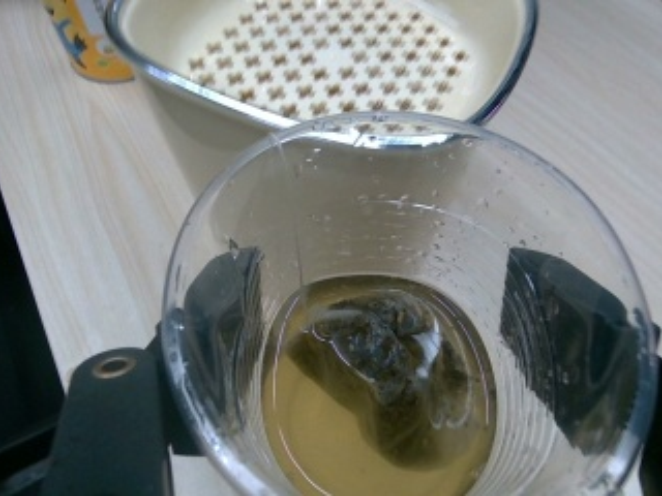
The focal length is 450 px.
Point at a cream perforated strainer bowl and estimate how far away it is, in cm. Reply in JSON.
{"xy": [340, 52], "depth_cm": 19.1}
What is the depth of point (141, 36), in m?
0.160
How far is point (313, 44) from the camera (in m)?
0.193
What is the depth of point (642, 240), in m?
0.281
